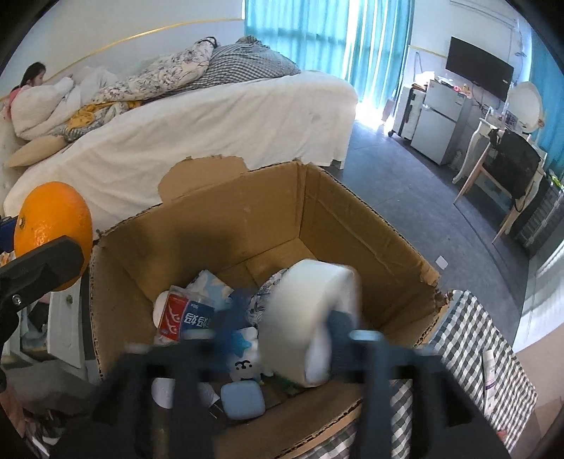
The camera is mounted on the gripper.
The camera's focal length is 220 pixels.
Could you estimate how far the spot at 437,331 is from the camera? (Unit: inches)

I'd say 9.0 in.

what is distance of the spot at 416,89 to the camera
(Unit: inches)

It's about 57.3 in away.

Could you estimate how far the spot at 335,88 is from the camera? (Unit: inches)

About 36.6 in.

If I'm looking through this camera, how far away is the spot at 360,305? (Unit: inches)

It's 11.0 in away.

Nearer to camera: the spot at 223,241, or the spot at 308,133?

the spot at 223,241

